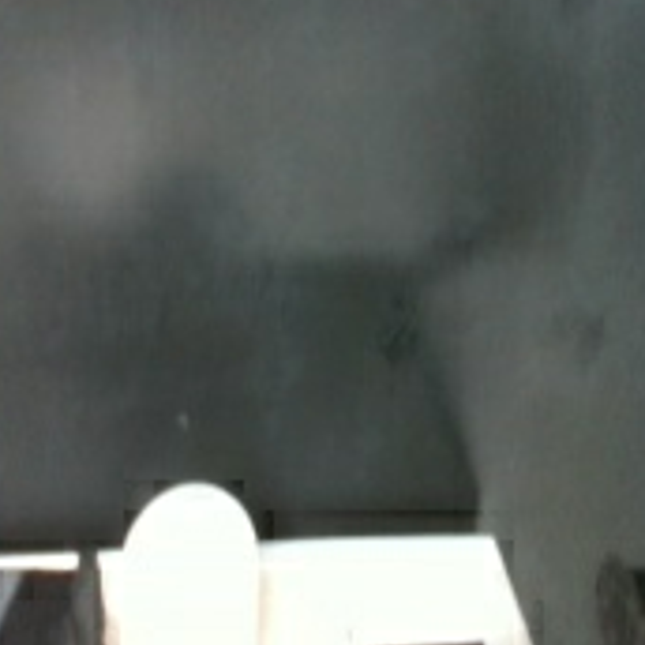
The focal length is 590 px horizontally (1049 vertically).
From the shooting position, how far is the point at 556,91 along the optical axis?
9.9 centimetres

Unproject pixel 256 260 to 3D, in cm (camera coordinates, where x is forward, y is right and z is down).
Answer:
(10.0, -1.1, -0.6)

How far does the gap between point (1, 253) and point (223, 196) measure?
3.6cm

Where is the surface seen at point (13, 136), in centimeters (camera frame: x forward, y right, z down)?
(9.0, -4.7, -1.6)

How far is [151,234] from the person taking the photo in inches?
3.80

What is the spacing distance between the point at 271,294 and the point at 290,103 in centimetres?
1.9

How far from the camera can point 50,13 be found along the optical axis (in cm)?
8.6

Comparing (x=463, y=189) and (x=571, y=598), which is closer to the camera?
(x=463, y=189)

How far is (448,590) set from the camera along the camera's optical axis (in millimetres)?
92

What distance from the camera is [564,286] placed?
0.359ft

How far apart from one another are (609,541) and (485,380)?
0.125 feet

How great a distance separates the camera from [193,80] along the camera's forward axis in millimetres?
91

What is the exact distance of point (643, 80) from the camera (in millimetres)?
101

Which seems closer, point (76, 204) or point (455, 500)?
point (76, 204)

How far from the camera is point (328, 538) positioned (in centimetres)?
11.6

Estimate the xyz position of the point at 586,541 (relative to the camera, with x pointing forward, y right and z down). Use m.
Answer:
(0.126, 0.055, 0.026)

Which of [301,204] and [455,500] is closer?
[301,204]

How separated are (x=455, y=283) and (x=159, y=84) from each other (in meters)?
0.054

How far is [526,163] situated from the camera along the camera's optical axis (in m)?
0.102

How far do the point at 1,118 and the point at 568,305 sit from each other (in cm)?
9.8

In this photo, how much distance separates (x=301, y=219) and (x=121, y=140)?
3.0 centimetres
